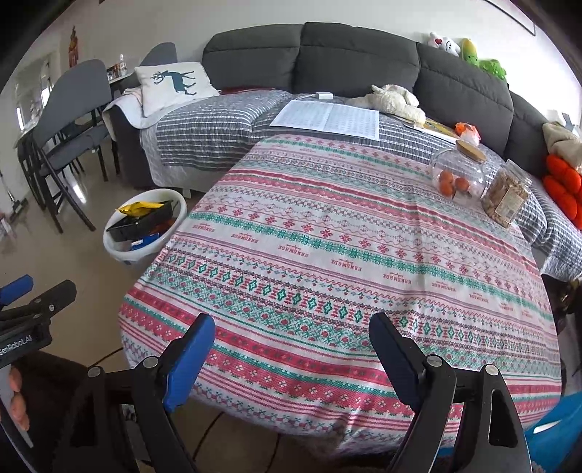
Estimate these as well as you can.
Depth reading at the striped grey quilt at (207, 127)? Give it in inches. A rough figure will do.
24in
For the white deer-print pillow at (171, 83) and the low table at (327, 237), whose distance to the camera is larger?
the white deer-print pillow
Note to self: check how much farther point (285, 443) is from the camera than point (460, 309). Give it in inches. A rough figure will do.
6in
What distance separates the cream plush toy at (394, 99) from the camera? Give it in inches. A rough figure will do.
23in
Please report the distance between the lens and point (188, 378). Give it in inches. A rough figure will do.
3in
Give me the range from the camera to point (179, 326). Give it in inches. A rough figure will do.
8in
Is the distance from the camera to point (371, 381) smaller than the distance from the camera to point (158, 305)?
yes
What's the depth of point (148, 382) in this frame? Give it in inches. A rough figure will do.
2in
